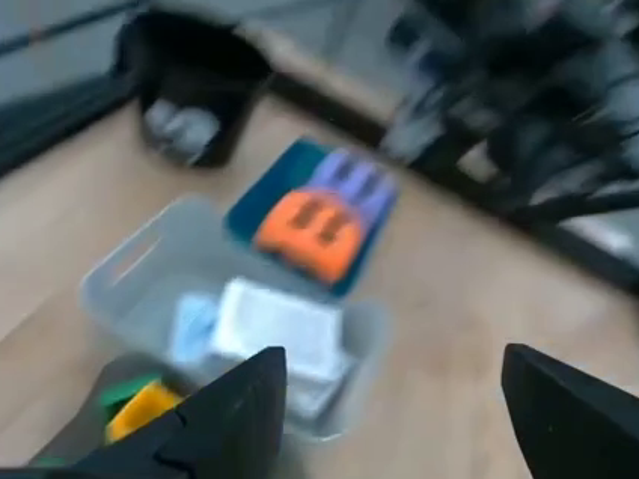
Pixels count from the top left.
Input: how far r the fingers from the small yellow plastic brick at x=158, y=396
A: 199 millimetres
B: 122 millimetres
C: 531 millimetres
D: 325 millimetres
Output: A
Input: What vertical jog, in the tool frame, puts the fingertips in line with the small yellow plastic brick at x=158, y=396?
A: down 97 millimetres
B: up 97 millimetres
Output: A
